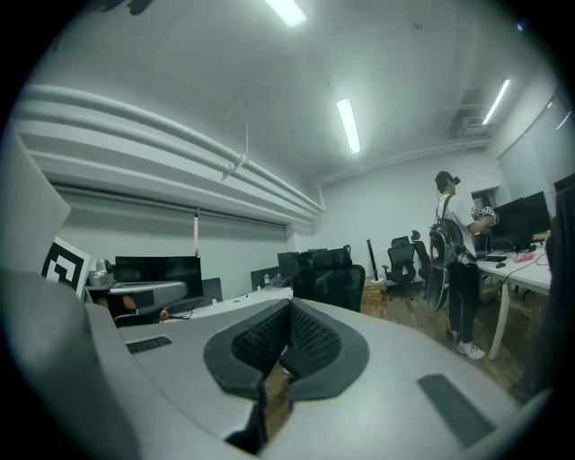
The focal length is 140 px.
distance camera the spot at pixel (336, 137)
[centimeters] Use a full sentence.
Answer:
The distance from the camera to the spot at pixel (336, 137) is 227 centimeters.
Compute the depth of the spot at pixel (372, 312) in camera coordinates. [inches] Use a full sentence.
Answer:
From the viewpoint of this photo, the spot at pixel (372, 312) is 67 inches away.
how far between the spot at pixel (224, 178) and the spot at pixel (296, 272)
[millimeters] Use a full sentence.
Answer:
The actual distance between the spot at pixel (224, 178) and the spot at pixel (296, 272) is close to 1282 millimeters.
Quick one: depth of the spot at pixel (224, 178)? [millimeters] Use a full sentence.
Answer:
Measured from the camera, the spot at pixel (224, 178) is 1403 millimeters away.
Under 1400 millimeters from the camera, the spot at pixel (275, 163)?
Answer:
No.
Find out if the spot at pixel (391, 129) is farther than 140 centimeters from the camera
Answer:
Yes.
